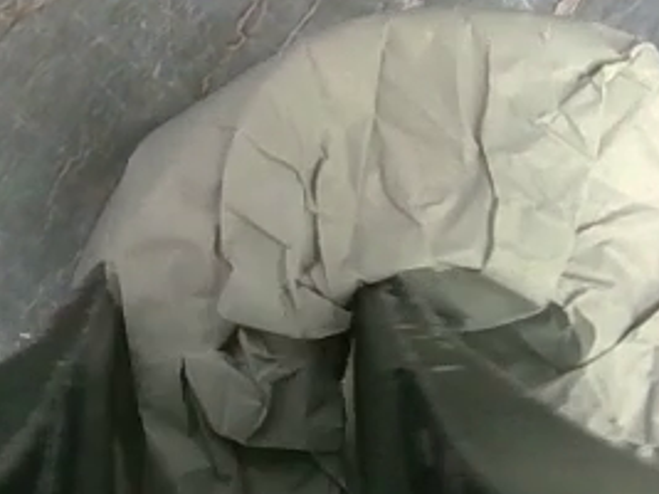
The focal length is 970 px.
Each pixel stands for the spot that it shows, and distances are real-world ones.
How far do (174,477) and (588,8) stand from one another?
189mm

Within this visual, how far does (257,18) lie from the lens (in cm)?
23.6

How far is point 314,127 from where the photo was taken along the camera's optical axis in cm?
12.7

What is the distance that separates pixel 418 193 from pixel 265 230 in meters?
0.020

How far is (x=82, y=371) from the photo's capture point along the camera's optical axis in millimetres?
98

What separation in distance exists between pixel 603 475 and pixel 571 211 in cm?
6.2

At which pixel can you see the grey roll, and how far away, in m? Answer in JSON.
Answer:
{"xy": [544, 186], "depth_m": 0.130}

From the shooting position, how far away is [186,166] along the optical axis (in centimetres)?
12.8

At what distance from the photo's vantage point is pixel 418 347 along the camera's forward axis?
0.108 m

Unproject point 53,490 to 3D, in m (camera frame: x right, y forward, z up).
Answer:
(-0.023, 0.080, -0.020)

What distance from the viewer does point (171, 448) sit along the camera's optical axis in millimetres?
122

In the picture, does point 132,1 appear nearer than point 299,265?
No

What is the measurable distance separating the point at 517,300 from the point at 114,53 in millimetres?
135

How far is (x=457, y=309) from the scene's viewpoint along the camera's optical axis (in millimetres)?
128

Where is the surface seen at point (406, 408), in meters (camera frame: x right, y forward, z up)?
(0.007, 0.096, -0.015)

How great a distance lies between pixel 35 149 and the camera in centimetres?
22.3

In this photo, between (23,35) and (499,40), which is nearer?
(499,40)

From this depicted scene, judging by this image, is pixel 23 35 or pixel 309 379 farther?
pixel 23 35
